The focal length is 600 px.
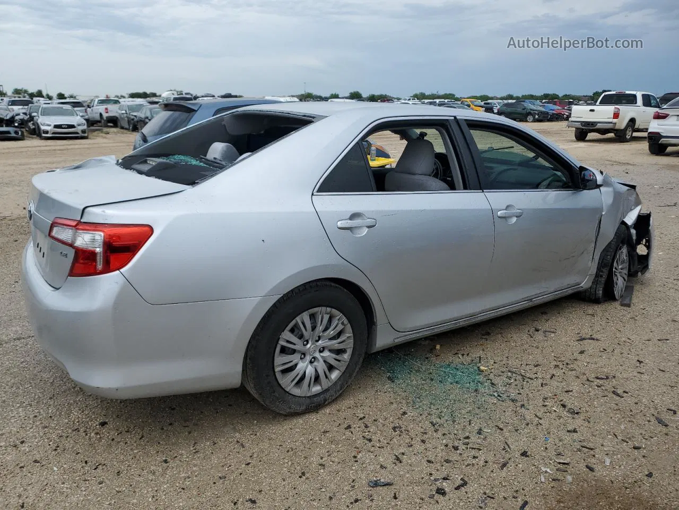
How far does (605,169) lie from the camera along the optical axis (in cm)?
1470

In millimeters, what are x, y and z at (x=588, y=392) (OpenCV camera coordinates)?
(1472, 812, 3559)

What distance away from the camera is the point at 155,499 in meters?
2.58

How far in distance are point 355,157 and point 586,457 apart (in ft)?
6.30

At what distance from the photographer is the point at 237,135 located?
4.34 metres

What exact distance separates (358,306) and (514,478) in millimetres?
1127

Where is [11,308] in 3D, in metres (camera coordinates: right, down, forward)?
(-2.58, 0.42, 4.73)

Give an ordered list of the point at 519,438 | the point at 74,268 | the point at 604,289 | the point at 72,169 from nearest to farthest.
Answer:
the point at 74,268 < the point at 519,438 < the point at 72,169 < the point at 604,289

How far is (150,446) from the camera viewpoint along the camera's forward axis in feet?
9.73

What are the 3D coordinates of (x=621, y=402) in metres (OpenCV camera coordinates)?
(1.62, 0.85, 3.45)

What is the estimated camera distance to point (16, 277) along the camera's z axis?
5516 mm

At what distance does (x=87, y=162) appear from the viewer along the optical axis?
3930mm

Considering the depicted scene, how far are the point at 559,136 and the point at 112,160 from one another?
26.0m

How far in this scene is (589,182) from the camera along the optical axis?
435 centimetres

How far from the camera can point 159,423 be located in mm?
3170

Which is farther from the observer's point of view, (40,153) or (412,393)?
(40,153)

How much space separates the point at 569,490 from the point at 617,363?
1510 mm

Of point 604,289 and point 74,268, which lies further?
point 604,289

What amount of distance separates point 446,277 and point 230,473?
5.44ft

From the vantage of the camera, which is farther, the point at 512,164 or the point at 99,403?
the point at 512,164

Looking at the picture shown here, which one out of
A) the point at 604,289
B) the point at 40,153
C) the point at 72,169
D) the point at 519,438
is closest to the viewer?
the point at 519,438

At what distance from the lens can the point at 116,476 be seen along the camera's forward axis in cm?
272

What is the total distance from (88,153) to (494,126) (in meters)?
18.3
